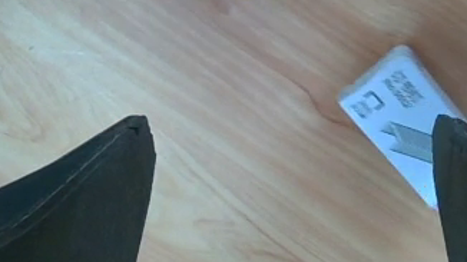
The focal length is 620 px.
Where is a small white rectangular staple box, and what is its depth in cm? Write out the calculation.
Pixel: (393, 103)
Edge pixels: (384, 154), (447, 98)
Apparent span = √((447 - 384)² + (154 - 98)²) = 84 px
True span ≈ 3.1 cm
Distance = focal length · true span / apparent span = 620 · 3.1 / 84 = 22.9 cm
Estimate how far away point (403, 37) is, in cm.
23.6
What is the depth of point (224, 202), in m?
0.261
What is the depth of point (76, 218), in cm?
9.7
